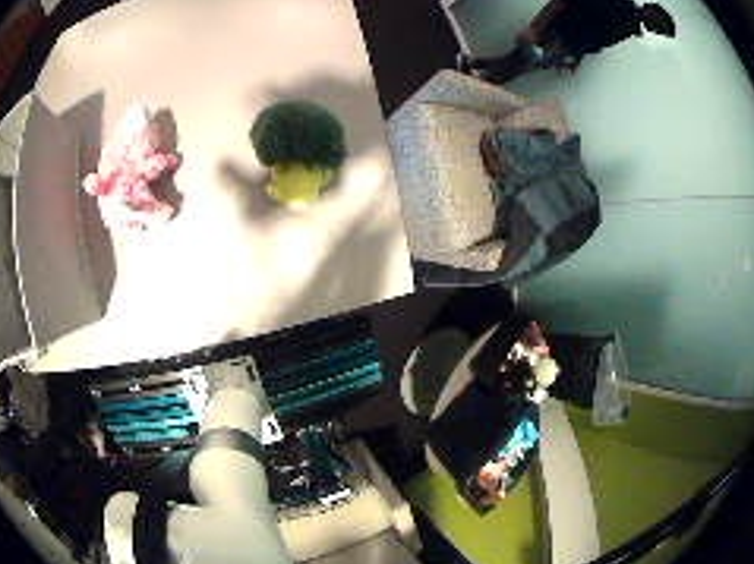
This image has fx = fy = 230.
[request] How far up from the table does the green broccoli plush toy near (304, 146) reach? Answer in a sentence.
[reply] I'd say 8.9 cm.
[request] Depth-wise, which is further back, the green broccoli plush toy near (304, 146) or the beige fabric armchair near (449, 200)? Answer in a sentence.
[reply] The beige fabric armchair is further away.
